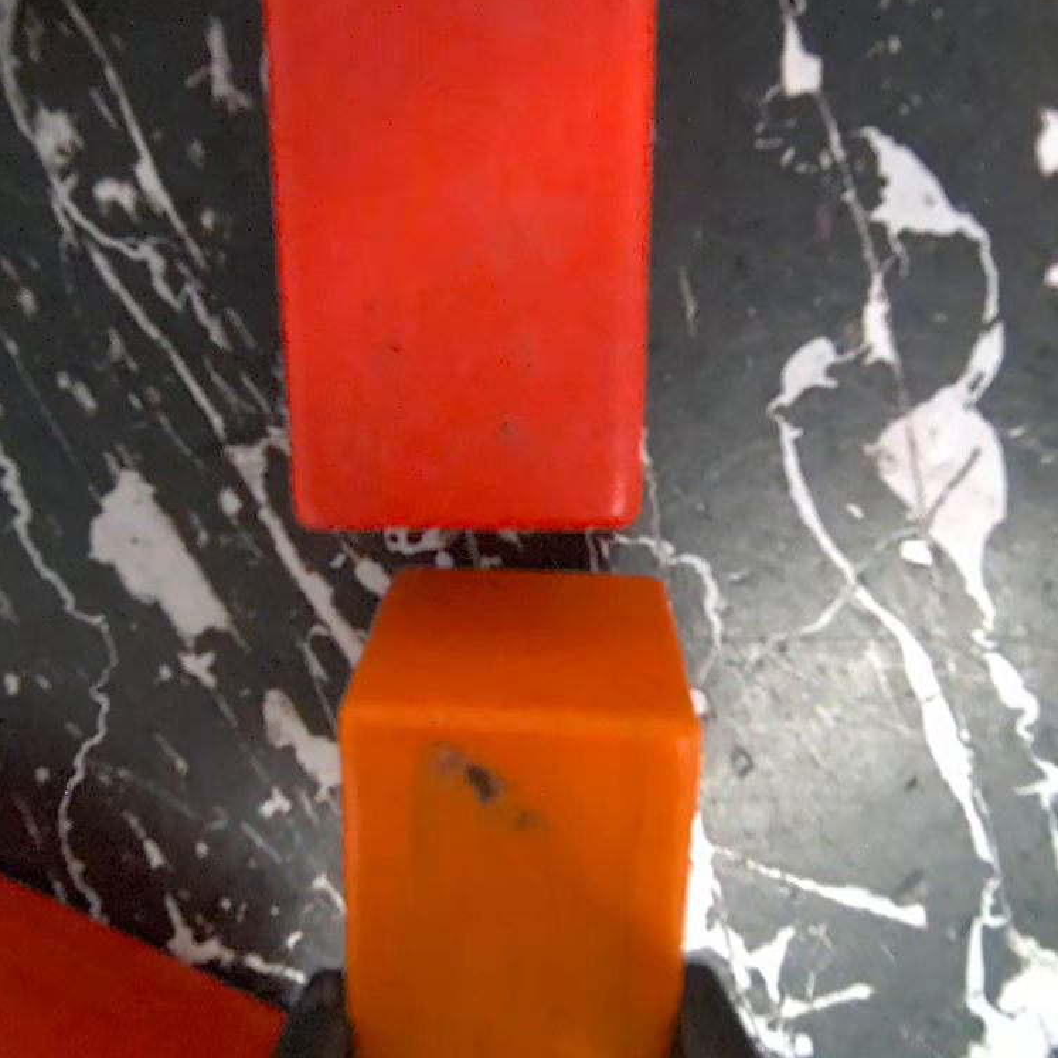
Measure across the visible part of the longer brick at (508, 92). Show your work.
True span: about 2.8 cm
Edges: (268, 92), (655, 92)
Apparent span = 655 - 268 = 387 px
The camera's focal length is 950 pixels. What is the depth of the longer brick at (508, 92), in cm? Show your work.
Distance = focal length * true span / apparent span = 950 * 2.8 / 387 = 6.9 cm
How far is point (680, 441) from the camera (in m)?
0.107
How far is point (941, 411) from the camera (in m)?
0.106
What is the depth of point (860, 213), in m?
0.101
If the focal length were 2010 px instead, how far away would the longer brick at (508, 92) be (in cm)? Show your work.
Distance = focal length * true span / apparent span = 2010 * 2.8 / 387 = 14.5 cm
